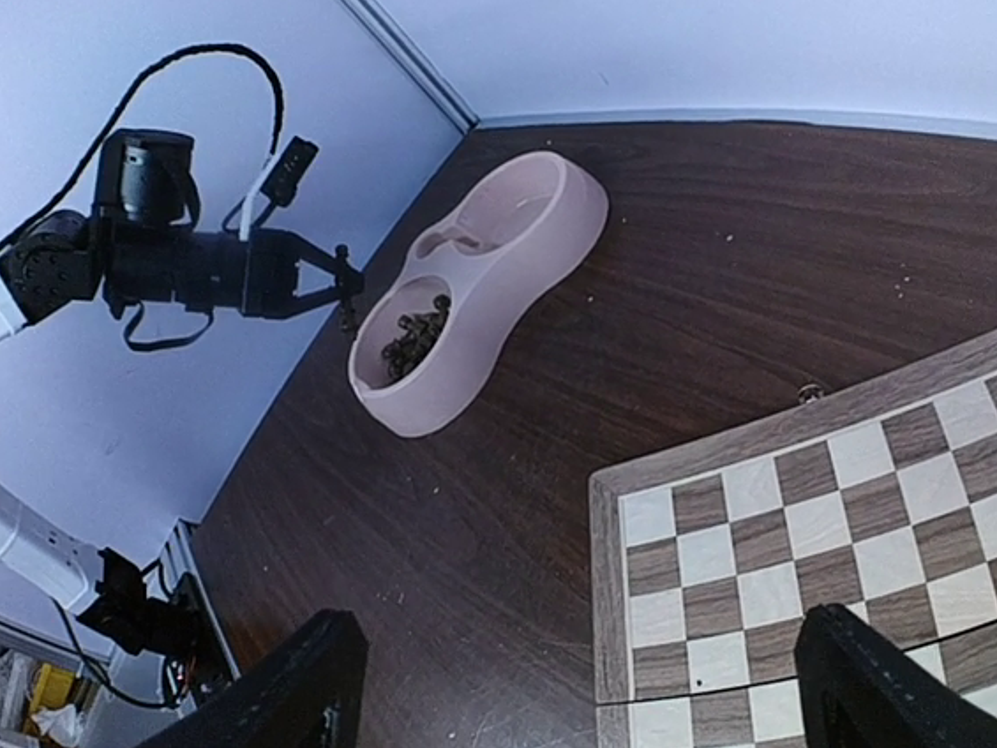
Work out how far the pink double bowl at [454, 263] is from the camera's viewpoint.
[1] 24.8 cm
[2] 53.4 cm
2

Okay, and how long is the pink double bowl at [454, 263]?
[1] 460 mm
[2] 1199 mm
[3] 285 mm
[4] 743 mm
3

